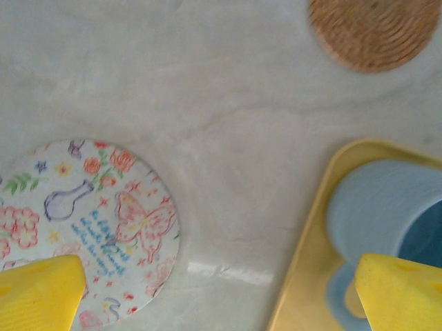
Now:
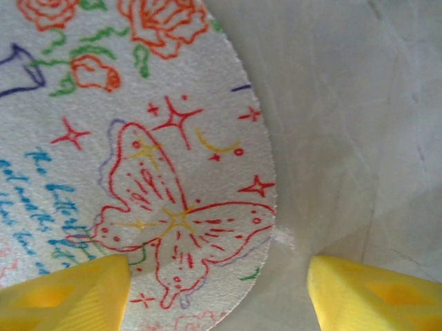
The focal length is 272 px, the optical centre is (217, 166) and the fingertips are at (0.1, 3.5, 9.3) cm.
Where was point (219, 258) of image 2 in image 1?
[163, 231]
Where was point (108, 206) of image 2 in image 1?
[120, 223]
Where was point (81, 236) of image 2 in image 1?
[112, 239]
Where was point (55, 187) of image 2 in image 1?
[101, 222]
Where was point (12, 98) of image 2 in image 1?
[84, 196]
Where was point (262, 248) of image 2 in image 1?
[176, 222]
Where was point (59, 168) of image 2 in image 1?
[101, 215]
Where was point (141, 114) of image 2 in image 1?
[123, 188]
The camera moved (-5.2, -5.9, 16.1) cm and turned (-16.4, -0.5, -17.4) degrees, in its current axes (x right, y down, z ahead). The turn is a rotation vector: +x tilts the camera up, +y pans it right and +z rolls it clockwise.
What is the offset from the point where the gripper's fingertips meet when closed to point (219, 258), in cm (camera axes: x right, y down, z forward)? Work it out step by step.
Same point in image 1: (163, 231)
Lens distortion: small
With the camera's turn undone = (163, 231) rotated by (16.4, 0.5, 17.4) degrees = (161, 135)
Shift in y = 135 - 258 = -123 px
Pixels from centre = 135 - 166 = -31 px
Depth = (focal length * move down - pixels from centre * move ahead) / shift = (272 * (-5.9) - (-31) * 16.1) / (-123) = (-1604.8 - (-499.1)) / (-123) = -1105.7 / (-123) = 9.0 cm
Right of the camera = (x - centre x) * depth / focal length = (219 - 217) * 9.0 / 272 = 0.1 cm
Down from the camera = (y - centre y) * depth / focal length = (258 - 166) * 9.0 / 272 = 3.0 cm
Offset = (right, down, depth) - fingertips = (0.1, 3.0, 9.0) - (0.1, 3.5, 9.3) = (0.0, -0.5, -0.3) cm
Would closing now pinch that exact spot? yes
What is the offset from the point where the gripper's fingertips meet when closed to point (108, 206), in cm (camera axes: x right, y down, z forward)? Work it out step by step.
Same point in image 1: (120, 223)
Lens distortion: small
With the camera's turn undone = (120, 223) rotated by (16.4, 0.5, 17.4) degrees = (122, 114)
Shift in y = 114 - 206 = -92 px
Pixels from centre = 114 - 166 = -52 px
Depth = (focal length * move down - pixels from centre * move ahead) / shift = (272 * (-5.9) - (-52) * 16.1) / (-92) = (-1604.8 - (-837.2)) / (-92) = -767.6 / (-92) = 8.3 cm
Right of the camera = (x - centre x) * depth / focal length = (108 - 217) * 8.3 / 272 = -3.3 cm
Down from the camera = (y - centre y) * depth / focal length = (206 - 166) * 8.3 / 272 = 1.2 cm
Offset = (right, down, depth) - fingertips = (-3.3, 1.2, 8.3) - (0.1, 3.5, 9.3) = (-3.4, -2.3, -1.0) cm
Would closing now pinch that exact spot? no
